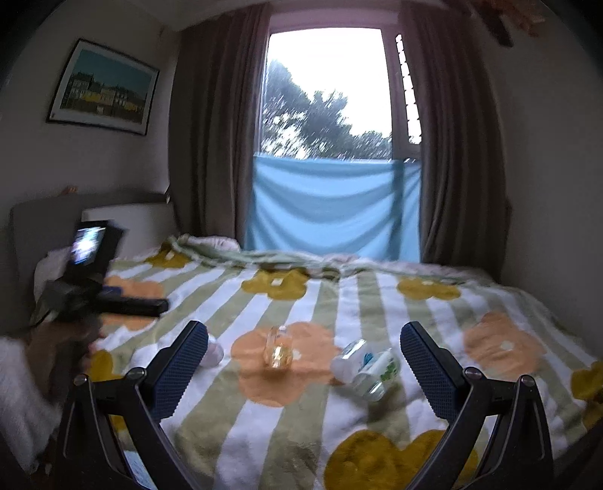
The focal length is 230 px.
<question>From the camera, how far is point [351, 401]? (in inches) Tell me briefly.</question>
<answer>In camera coordinates, point [351, 401] has a depth of 13.2 inches.</answer>
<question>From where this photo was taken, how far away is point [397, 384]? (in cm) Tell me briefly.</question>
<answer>The range from the camera to point [397, 384] is 35.5 centimetres.</answer>
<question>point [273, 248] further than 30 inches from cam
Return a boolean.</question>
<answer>True</answer>
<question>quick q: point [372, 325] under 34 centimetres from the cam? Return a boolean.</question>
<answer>False</answer>
